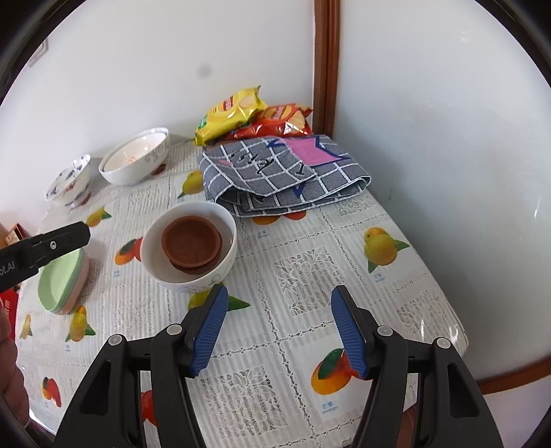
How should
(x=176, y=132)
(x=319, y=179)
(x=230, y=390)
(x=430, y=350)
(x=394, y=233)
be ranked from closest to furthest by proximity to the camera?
(x=430, y=350), (x=230, y=390), (x=394, y=233), (x=319, y=179), (x=176, y=132)

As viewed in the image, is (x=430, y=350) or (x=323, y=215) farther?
(x=323, y=215)

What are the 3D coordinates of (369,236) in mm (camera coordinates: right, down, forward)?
(133, 3, 295)

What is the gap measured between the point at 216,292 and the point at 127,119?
0.595 metres

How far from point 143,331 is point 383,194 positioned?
0.557m

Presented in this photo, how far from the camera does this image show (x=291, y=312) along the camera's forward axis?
0.231m

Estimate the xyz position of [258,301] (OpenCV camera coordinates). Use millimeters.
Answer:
(-25, 78, 242)

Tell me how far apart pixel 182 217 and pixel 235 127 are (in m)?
0.280

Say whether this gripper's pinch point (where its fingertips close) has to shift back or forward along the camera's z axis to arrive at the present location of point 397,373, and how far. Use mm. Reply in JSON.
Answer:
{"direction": "back", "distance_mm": 78}

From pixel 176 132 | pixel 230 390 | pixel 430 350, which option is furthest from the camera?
pixel 176 132

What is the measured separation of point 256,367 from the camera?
192mm

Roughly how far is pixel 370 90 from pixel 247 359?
56.4 cm

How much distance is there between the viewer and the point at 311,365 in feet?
0.634

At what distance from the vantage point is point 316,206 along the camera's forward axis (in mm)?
322

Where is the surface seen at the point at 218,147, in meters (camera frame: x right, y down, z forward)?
(-0.120, -0.171, 0.378)

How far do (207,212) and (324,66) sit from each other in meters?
0.531

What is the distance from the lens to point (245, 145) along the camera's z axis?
37.1 centimetres

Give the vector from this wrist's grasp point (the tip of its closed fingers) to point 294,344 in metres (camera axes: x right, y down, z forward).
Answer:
(0.015, 0.082, 0.079)

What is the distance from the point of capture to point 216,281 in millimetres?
216

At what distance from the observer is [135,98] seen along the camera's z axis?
373mm

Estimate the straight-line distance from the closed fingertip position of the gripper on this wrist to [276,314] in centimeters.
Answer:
11.5

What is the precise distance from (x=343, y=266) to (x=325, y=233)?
0.188ft

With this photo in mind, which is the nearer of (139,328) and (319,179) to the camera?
(139,328)

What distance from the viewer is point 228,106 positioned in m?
0.407

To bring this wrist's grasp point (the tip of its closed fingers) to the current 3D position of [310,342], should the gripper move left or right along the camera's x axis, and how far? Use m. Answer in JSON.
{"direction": "right", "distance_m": 0.033}

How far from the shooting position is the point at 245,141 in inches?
15.03

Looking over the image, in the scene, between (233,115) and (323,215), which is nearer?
(323,215)
